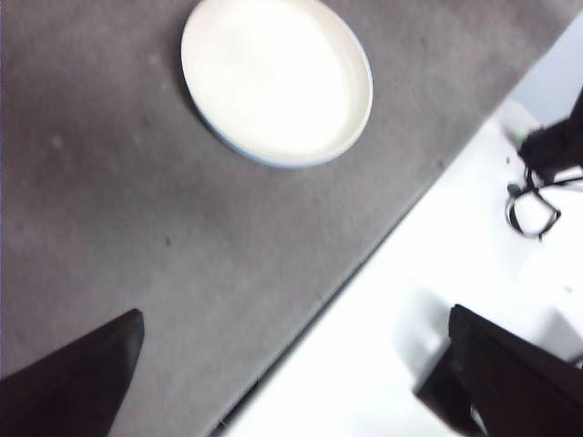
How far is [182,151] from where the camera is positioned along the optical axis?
1.347 ft

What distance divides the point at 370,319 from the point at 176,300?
0.644ft

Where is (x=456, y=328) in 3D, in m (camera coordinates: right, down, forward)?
(0.044, 0.030, 0.115)

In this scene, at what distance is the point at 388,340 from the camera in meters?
0.43

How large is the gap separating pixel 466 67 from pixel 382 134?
16.0 centimetres

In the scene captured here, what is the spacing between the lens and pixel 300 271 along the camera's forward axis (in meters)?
0.42

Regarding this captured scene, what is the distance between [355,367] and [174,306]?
18.8 cm

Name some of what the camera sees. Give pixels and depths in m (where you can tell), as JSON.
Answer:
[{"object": "white plate", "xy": [277, 79], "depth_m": 0.445}, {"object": "black cable", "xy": [533, 205]}]

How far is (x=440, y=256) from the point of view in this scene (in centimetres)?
46.6

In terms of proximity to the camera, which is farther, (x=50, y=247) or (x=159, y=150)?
(x=159, y=150)

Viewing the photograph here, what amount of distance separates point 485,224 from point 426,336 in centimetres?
15.3

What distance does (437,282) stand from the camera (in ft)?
1.51

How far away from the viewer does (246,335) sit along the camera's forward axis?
1.297 feet

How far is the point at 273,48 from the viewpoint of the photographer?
0.45 meters

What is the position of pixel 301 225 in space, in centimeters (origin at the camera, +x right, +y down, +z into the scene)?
(0.4, 0.7, 43.1)

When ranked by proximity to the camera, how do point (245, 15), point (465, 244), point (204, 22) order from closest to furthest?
point (204, 22)
point (245, 15)
point (465, 244)

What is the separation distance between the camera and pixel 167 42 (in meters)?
0.43

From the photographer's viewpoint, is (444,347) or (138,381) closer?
(138,381)
